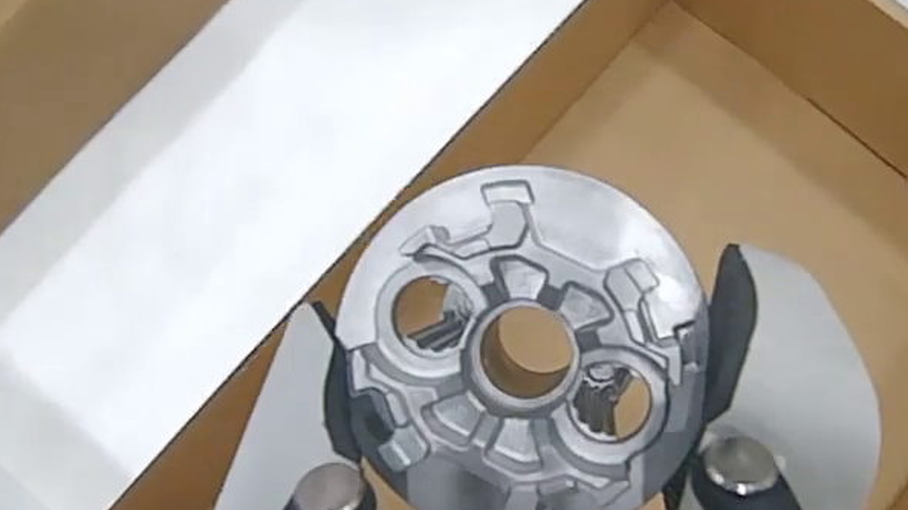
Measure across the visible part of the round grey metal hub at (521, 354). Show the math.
True span ≈ 5.3 cm
Edge pixels: (351, 386), (706, 321)
Span in pixels = sqrt((706 - 351)^2 + (386 - 321)^2) = 361 px
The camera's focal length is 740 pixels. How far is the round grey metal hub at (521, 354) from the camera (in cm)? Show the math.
Distance = focal length * true span / span in pixels = 740 * 5.3 / 361 = 10.9 cm
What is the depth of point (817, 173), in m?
0.321
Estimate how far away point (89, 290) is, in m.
0.282
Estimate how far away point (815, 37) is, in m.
0.298
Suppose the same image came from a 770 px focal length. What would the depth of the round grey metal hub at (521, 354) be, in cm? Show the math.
Distance = focal length * true span / span in pixels = 770 * 5.3 / 361 = 11.3 cm
